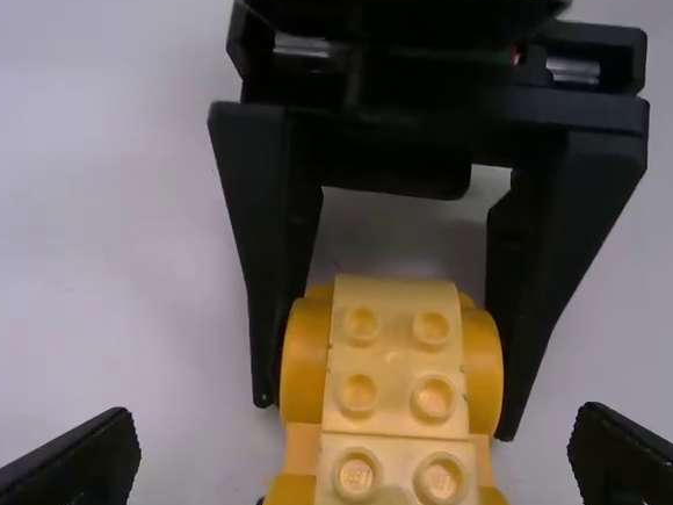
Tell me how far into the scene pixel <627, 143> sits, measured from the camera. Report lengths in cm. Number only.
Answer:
9.9
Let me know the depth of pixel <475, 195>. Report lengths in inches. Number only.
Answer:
7.4
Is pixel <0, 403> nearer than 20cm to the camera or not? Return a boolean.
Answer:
True
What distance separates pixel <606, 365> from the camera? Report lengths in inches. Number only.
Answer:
5.7
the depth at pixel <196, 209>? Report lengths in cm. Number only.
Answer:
18.2
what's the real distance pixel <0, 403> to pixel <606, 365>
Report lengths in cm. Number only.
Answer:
19.1
